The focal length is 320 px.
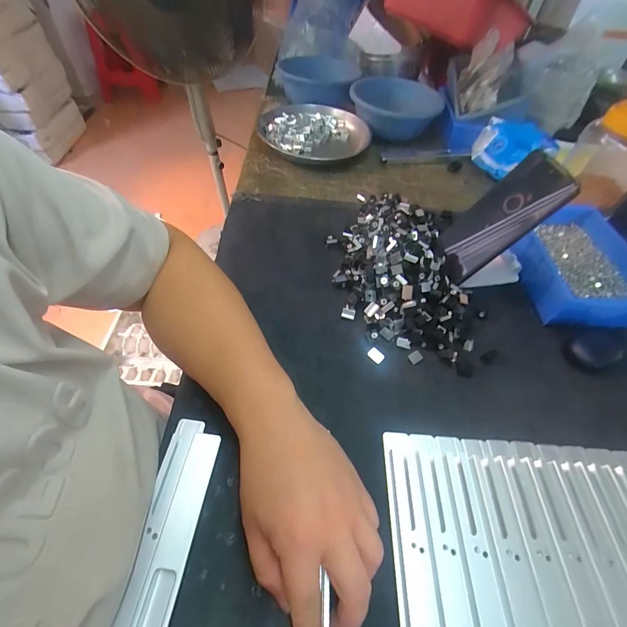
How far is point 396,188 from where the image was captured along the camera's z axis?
610 millimetres

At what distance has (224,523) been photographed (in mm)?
272

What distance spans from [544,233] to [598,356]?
0.223 meters

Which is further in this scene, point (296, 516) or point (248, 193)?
point (248, 193)

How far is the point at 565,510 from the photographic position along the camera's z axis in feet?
0.952

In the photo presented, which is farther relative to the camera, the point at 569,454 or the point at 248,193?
the point at 248,193

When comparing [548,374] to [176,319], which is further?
[548,374]

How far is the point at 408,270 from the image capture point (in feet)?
1.359

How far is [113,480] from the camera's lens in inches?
10.25

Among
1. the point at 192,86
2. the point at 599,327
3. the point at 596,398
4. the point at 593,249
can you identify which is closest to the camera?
the point at 596,398

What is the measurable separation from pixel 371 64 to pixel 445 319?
0.788m

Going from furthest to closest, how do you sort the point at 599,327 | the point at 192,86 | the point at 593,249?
the point at 192,86
the point at 593,249
the point at 599,327

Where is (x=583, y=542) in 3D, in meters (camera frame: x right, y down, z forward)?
(0.227, 0.193, 0.274)

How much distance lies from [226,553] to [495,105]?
2.767ft

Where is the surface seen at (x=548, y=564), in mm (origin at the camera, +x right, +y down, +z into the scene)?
(188, 201, 261)

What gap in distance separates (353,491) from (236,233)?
400 mm

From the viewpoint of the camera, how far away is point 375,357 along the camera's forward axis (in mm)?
375

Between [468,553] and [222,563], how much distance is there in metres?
0.197

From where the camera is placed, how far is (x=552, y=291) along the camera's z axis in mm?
422

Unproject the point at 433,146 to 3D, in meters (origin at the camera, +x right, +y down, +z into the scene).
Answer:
(0.266, -0.372, 0.717)

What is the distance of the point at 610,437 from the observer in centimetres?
34.1

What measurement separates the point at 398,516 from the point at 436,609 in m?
0.061

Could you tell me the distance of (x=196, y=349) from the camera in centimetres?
31.6
